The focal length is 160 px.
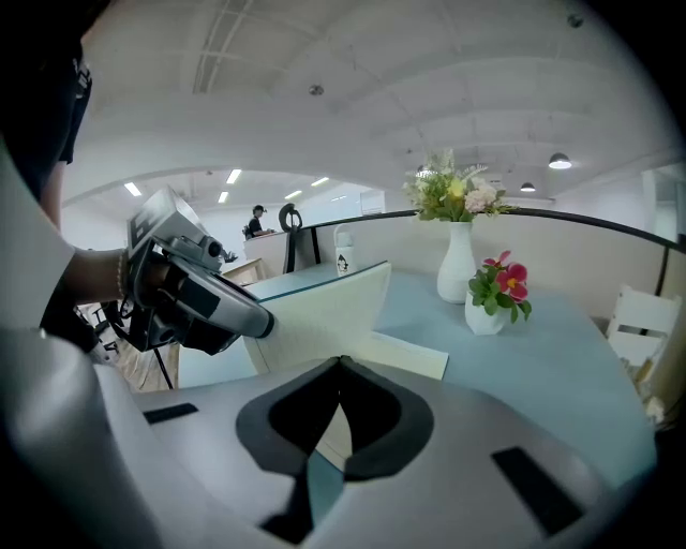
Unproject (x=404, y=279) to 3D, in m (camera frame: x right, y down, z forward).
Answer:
(0.231, 0.003, 0.570)

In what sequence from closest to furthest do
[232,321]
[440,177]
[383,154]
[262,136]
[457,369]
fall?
[232,321]
[457,369]
[440,177]
[262,136]
[383,154]

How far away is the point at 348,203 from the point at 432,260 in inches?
209.42

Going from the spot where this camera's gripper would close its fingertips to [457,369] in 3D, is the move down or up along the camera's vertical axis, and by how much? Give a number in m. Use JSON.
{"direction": "down", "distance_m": 0.080}

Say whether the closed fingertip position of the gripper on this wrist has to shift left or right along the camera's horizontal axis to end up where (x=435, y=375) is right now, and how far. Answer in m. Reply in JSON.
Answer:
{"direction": "right", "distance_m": 0.137}

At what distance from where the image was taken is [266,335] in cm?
11.8

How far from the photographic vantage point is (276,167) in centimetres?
222.3

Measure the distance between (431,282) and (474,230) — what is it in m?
0.251

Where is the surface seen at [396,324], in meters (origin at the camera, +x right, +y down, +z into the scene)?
(0.114, 0.096, 0.323)

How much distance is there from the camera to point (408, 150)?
3479 mm

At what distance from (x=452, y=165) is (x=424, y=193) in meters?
0.094

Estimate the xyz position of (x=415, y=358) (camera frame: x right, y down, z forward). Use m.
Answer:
(0.110, 0.120, 0.216)

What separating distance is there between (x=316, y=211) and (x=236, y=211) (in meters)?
2.611

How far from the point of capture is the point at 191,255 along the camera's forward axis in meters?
0.126

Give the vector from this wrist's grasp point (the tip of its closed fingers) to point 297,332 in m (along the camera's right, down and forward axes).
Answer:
(-0.032, -0.006, 0.028)

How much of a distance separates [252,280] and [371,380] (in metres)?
1.994

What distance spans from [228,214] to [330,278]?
5.395 m

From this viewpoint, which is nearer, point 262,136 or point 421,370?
point 421,370

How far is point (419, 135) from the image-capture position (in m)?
2.952

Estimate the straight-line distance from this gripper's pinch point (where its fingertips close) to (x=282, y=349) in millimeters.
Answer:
49

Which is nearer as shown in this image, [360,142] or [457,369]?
[457,369]

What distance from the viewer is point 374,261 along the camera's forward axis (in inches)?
31.28

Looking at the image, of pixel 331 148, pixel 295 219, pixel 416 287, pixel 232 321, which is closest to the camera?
pixel 232 321

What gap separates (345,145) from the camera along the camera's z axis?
2.829 meters

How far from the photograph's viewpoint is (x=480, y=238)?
458mm

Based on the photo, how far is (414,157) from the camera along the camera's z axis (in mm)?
3674

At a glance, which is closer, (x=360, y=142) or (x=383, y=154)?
(x=360, y=142)
